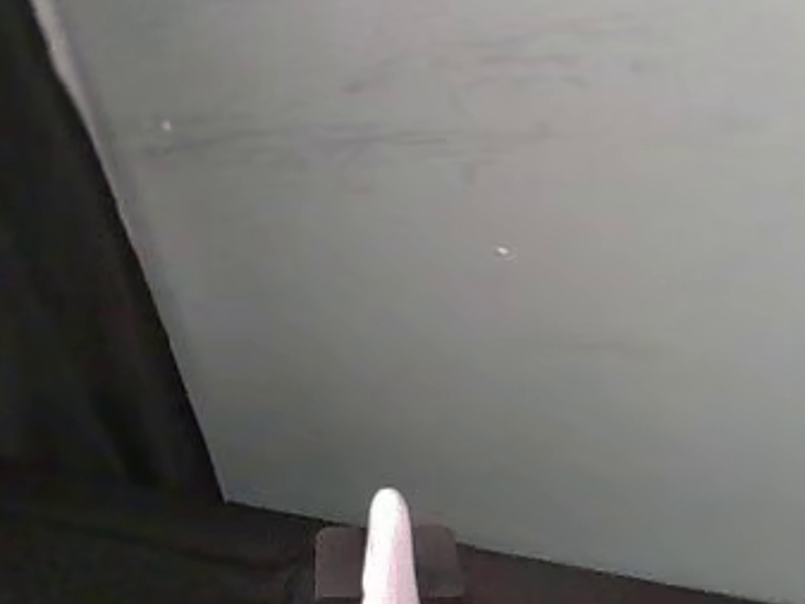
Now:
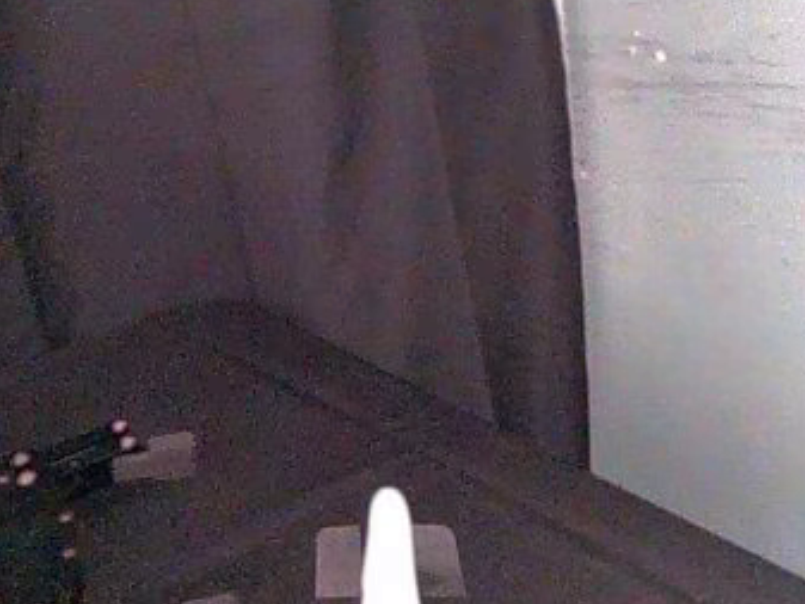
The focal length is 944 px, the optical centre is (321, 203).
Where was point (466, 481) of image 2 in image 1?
[41, 526]
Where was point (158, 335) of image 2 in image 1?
out of view
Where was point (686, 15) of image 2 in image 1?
[177, 89]
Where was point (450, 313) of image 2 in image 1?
[56, 383]
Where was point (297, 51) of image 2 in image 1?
out of view
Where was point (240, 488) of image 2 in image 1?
out of view
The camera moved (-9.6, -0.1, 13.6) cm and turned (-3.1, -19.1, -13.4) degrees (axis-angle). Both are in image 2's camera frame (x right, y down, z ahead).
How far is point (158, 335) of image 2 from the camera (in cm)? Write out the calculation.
In image 1: out of view, so can't triangulate
Depth by eye ~ 82.1 cm
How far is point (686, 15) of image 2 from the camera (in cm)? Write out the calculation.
In image 1: (177, 89)
Lens distortion: small
Without the rotation = (177, 89) rotated by (3.1, 19.1, 13.4) degrees = (529, 42)
Shift in x = 529 - 686 = -157 px
Pixels from centre = 529 - 321 = 208 px
Depth = (focal length * move right - pixels from centre * move ahead) / shift = (944 * (-9.6) - 208 * 13.6) / (-157) = (-9062.4 - 2828.8) / (-157) = -11891.2 / (-157) = 75.7 cm
